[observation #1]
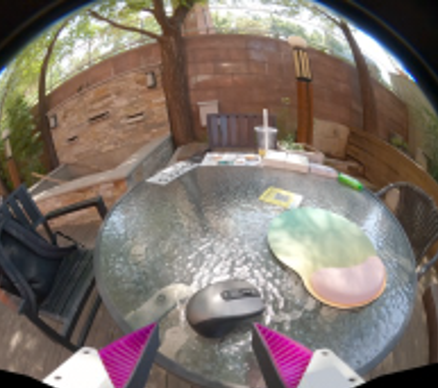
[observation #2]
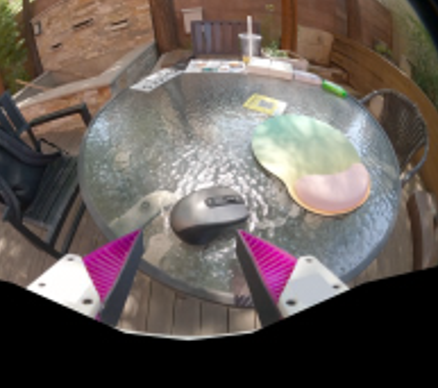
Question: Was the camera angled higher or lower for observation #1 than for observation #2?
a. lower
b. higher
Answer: b

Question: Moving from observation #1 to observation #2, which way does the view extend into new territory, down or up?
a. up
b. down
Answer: b

